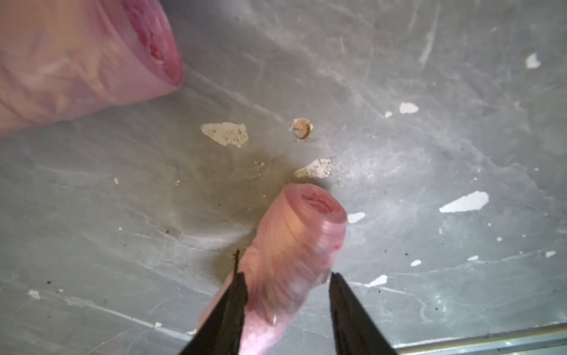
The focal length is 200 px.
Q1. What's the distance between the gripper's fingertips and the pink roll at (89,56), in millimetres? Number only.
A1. 105

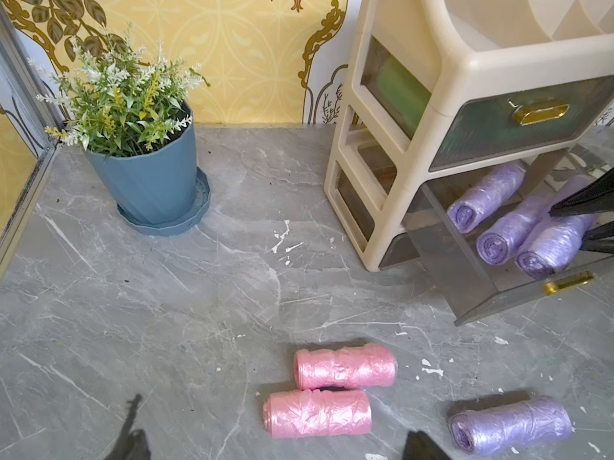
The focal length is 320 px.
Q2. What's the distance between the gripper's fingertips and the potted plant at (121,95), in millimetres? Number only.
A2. 343

